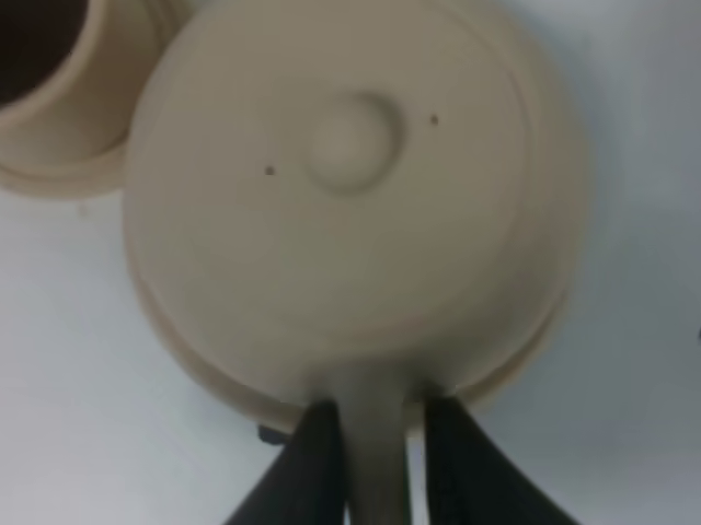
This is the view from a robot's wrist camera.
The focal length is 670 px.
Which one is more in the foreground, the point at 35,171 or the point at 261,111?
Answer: the point at 261,111
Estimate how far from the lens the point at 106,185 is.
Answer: Maybe 167 millimeters.
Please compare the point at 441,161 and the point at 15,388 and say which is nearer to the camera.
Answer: The point at 441,161 is closer.
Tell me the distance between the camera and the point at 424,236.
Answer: Roughly 118 millimeters.
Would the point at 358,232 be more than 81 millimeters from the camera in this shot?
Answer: yep
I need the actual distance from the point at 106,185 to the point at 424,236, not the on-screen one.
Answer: It's about 90 millimeters.
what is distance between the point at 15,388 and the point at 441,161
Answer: Best guess: 119 millimeters.
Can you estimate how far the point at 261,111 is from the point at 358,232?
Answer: Somewhere around 29 millimeters.
